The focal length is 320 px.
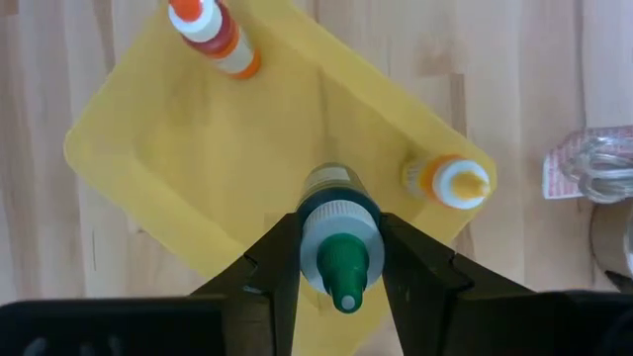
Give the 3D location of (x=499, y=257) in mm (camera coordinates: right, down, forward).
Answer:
(157, 69, 270)

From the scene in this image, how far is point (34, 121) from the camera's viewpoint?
0.300m

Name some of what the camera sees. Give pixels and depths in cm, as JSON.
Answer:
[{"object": "green-capped bottle", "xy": [341, 259], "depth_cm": 8.8}]

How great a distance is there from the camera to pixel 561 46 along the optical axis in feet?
0.850

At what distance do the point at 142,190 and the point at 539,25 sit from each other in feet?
1.210

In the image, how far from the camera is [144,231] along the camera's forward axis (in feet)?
0.971

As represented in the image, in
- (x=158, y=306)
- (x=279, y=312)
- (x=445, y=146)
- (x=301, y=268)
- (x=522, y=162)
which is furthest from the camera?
(x=522, y=162)

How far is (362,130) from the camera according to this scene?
27.6 centimetres

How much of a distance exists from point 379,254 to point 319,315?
21.3 centimetres

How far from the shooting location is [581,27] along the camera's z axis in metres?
0.257

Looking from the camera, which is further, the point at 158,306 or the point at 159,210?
the point at 159,210

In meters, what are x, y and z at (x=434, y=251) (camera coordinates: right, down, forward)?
(0.030, 0.018, 0.079)

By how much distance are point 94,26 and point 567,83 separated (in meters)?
0.413

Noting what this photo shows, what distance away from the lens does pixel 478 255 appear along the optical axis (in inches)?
10.70

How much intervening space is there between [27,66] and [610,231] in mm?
519

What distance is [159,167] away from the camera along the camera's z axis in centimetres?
29.2

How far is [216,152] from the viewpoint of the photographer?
0.287m

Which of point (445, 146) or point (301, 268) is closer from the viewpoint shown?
point (301, 268)
